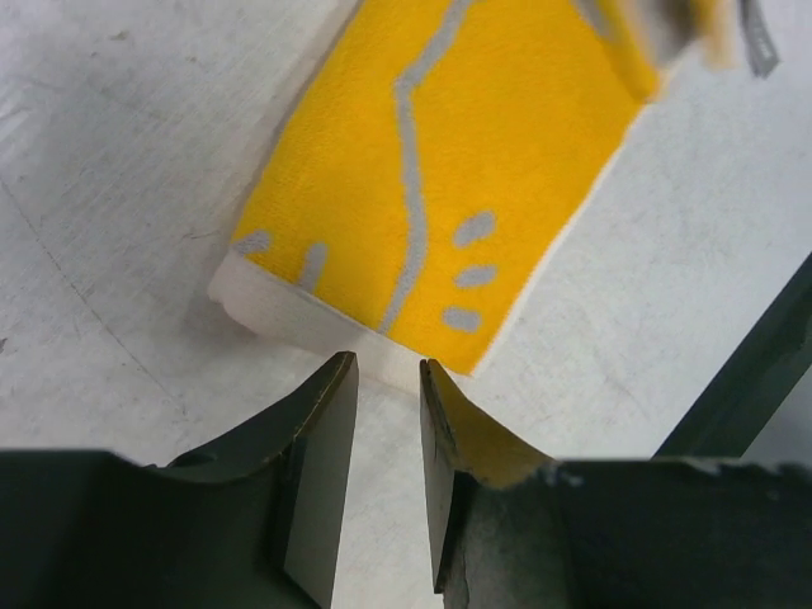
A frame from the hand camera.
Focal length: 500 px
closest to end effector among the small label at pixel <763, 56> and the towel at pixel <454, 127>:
the towel
